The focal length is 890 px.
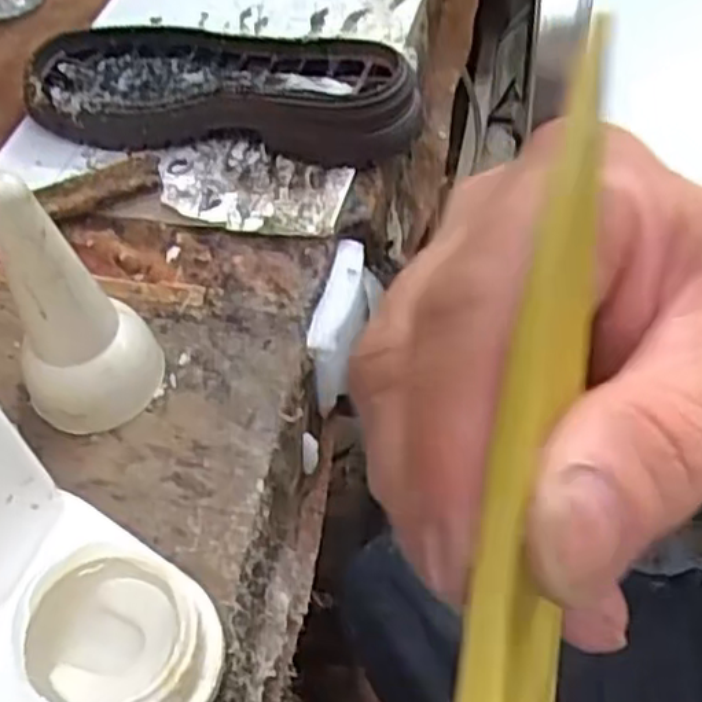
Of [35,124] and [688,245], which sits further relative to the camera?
[35,124]

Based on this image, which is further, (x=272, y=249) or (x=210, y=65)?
(x=210, y=65)

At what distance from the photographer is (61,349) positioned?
1.389 feet

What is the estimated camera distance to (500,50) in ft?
5.103

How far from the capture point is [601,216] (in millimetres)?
140

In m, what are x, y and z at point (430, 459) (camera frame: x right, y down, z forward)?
(0.011, 0.015, 0.121)

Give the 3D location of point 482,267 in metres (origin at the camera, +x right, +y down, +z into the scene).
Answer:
(0.019, -0.012, 0.127)

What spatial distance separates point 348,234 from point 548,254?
40.4 centimetres

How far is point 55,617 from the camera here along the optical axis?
0.370 meters

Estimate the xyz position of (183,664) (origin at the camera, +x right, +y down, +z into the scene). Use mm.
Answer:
(-64, 120, 336)

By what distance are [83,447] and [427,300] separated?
354 mm

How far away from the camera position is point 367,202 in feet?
1.774

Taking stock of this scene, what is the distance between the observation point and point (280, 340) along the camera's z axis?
483 mm

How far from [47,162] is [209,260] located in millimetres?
149

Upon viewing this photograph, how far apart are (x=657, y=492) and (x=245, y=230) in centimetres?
43.3

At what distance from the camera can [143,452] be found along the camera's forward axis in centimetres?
44.3

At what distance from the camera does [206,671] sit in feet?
1.181

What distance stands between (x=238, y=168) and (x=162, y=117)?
0.058 m

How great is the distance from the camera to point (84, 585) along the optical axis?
37.4 cm

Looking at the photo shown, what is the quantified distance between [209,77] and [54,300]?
25.5 cm

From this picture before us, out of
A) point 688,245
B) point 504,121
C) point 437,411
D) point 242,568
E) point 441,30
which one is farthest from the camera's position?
point 504,121

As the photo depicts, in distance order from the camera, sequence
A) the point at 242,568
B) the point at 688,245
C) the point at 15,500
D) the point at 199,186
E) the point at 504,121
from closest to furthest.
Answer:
the point at 688,245 < the point at 15,500 < the point at 242,568 < the point at 199,186 < the point at 504,121

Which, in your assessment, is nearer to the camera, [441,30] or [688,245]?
[688,245]
